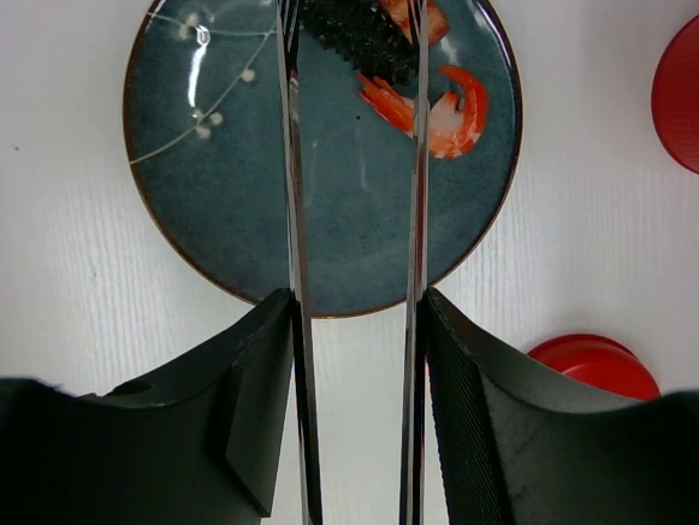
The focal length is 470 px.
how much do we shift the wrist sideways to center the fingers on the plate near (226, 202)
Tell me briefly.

Estimate: 7.4 centimeters left.

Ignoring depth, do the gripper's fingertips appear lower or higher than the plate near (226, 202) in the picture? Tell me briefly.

The gripper's fingertips are lower in the picture.

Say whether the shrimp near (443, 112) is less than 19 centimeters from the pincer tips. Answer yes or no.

Yes

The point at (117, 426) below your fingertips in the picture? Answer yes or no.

Yes.

